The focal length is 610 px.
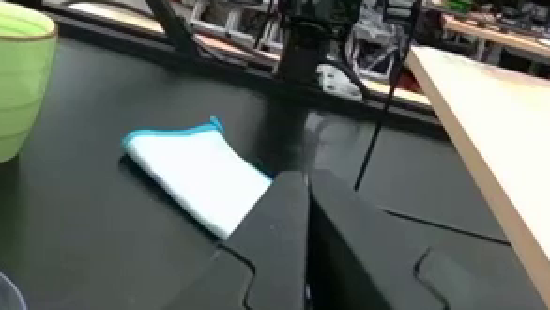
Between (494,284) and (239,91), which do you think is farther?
(239,91)

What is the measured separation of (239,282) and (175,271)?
336 millimetres

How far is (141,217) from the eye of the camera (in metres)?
0.440

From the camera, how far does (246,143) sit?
59.6cm

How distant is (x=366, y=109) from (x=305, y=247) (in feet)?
2.247

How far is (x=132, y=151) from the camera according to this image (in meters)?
0.504

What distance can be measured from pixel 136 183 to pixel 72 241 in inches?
3.66

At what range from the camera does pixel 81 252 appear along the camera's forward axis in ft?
1.269

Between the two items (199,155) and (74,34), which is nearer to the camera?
(199,155)

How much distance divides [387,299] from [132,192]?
1.378 ft

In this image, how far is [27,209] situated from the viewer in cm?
41.2

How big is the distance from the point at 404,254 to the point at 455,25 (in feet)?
6.368

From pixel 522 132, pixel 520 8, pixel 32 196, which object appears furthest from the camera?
pixel 520 8

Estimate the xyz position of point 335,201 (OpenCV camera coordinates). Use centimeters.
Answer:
(0.9, 0.7, 8.9)

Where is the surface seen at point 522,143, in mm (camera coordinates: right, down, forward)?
(129, -7, 323)

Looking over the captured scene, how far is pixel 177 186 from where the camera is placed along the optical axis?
1.562ft

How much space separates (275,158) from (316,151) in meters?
0.057

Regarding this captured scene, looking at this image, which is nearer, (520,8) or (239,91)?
(239,91)

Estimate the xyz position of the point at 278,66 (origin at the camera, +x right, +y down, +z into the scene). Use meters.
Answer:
(0.004, -0.111, 0.753)

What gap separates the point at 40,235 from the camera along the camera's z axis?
0.391 metres

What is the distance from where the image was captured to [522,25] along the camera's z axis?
2.063 meters

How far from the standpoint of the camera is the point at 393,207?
0.546m

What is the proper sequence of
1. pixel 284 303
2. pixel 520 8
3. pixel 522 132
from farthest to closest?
pixel 520 8
pixel 522 132
pixel 284 303
